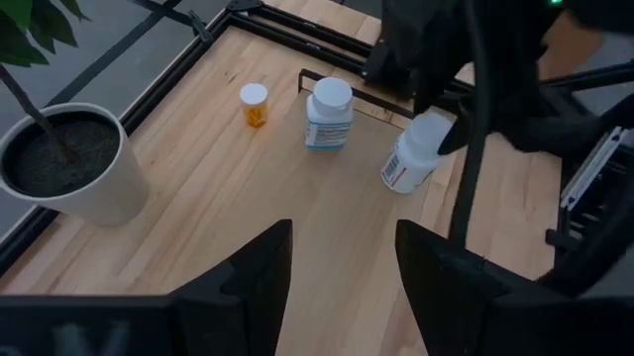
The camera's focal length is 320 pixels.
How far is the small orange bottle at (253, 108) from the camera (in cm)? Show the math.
Actual size ≈ 7.4 cm
Endpoints: (253, 83), (253, 127)
Apparent size = 127 - 83 = 44 px
Distance from the camera = focal length · actual size / apparent size = 320 · 7.4 / 44 = 53.8 cm
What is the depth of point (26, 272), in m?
0.426
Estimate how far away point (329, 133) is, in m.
0.355
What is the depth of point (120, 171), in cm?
38.1
